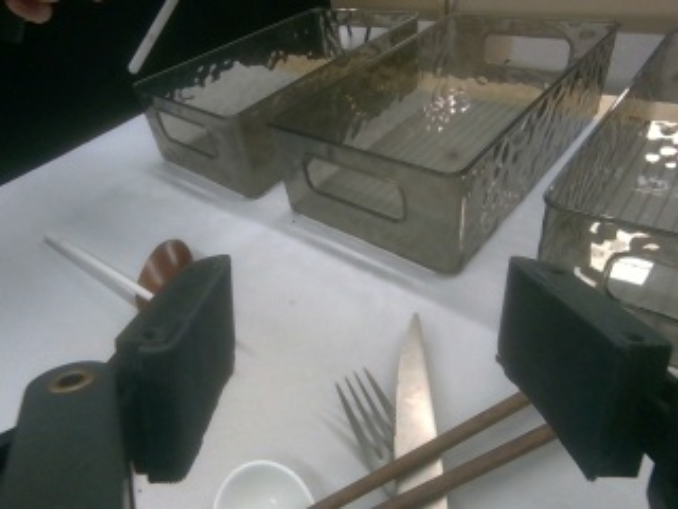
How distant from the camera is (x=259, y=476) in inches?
7.66

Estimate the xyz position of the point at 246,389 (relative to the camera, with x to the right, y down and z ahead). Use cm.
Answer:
(-5.1, 7.4, 25.2)

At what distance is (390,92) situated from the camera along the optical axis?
1.394 feet

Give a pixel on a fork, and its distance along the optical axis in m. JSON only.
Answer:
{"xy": [365, 414], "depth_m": 0.227}

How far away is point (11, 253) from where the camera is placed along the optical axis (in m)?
0.383

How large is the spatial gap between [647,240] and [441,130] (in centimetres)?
26.5

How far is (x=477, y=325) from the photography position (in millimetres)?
263

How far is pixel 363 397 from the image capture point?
9.44 inches

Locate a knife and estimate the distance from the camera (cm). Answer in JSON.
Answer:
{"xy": [416, 382], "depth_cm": 22.7}

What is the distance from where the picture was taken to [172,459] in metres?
0.068

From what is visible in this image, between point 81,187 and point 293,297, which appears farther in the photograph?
point 81,187

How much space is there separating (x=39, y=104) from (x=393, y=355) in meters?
0.531

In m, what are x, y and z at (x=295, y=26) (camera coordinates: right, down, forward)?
(-0.052, -0.270, 0.542)

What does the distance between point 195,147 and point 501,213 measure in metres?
0.261

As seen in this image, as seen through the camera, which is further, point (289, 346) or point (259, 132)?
point (259, 132)

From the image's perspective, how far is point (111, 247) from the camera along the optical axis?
1.217ft

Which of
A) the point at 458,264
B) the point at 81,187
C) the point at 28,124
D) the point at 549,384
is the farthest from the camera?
the point at 28,124

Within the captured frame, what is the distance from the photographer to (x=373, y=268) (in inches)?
12.21

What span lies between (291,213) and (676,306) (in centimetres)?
25.8
